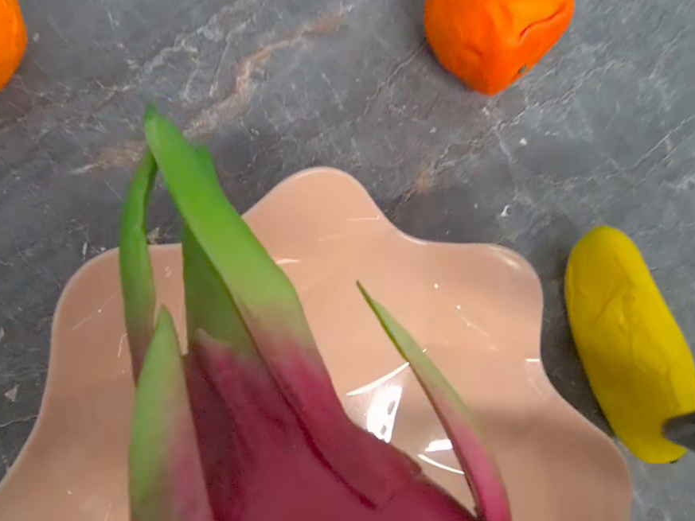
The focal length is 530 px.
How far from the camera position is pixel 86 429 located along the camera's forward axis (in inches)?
7.54

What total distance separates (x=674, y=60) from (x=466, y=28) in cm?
21.4

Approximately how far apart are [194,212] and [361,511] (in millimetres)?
67

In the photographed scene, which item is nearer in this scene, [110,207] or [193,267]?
[193,267]

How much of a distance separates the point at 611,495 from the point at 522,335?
73 mm

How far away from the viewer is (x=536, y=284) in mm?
243

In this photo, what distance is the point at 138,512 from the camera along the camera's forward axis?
0.081 meters

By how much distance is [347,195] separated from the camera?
23.0 centimetres

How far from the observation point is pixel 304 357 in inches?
4.05

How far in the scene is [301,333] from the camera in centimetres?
10.6

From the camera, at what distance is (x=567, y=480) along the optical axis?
23.8 centimetres

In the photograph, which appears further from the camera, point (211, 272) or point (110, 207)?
point (110, 207)

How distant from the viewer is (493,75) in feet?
0.994

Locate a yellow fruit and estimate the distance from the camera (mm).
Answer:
(627, 345), 291 mm

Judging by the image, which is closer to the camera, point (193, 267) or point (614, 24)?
point (193, 267)

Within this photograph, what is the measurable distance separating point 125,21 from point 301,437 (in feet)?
0.827

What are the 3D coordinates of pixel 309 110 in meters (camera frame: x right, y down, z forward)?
(-0.022, -0.076, 0.299)

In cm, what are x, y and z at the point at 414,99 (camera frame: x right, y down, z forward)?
(3.8, -8.7, 32.5)
